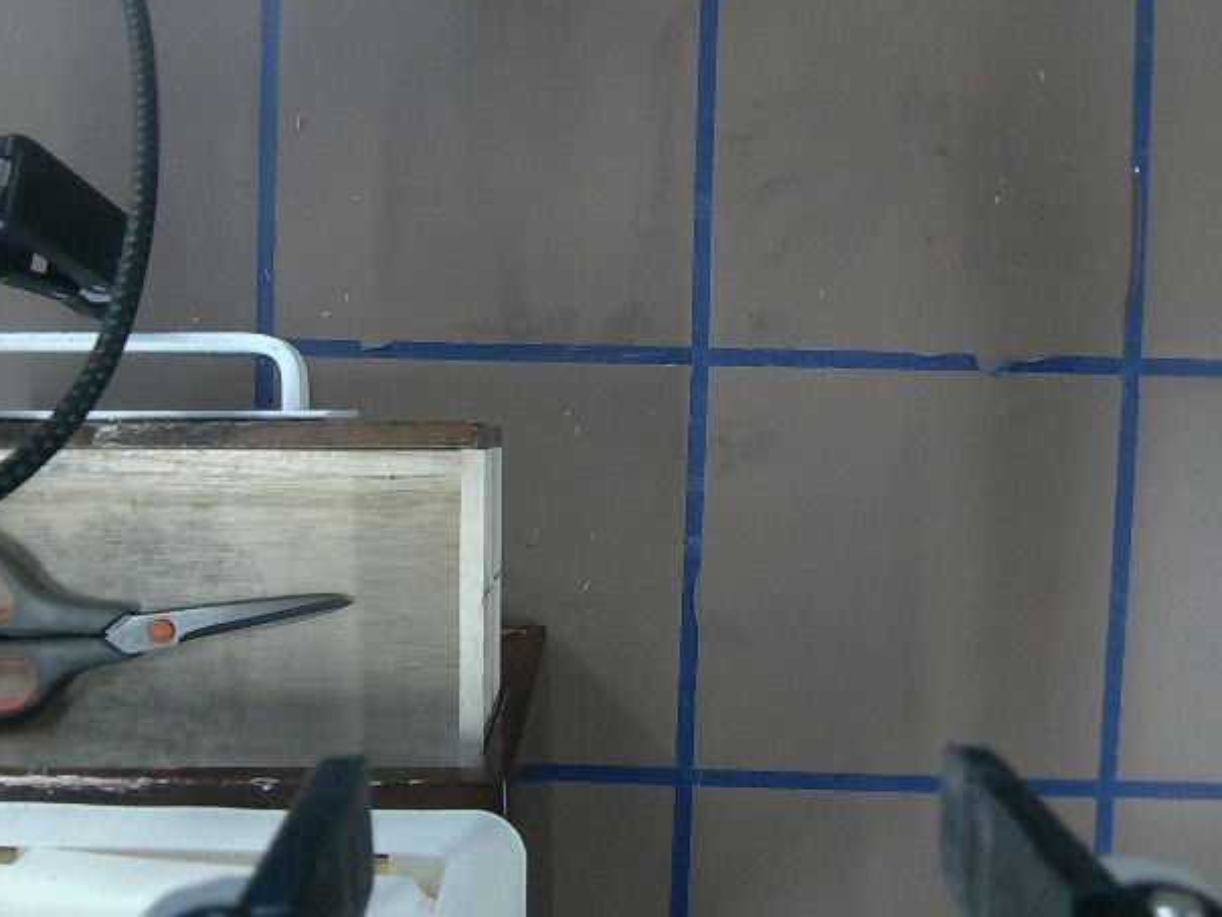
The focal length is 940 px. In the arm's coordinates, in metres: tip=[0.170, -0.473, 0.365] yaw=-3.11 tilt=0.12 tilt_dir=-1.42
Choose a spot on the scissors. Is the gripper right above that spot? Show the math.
Scissors: pixel (29, 634)
Where the gripper would land: (617, 548)
Gap right in the picture ≈ -0.259 m
Gap up in the picture ≈ -0.019 m
Picture right, in the arm's axes = (cos(yaw), sin(yaw)) = (cos(-3.11), sin(-3.11)) = (-1.000, -0.032)
Picture up, in the arm's axes = (-sin(yaw), cos(yaw)) = (0.032, -1.000)
Move = gap right × picture right + gap up × picture up = -0.259 × (-1.000, -0.032) + (-0.019) × (0.032, -1.000) = (0.258, 0.027) m
Target = tip + move = (0.170, -0.473) + (0.258, 0.027) = (0.428, -0.446) m
Distance to move = √(0.258² + 0.027²) = 0.259 m
Lined up (within 0.02 m)? 0.259 ≥ 0.02, so no
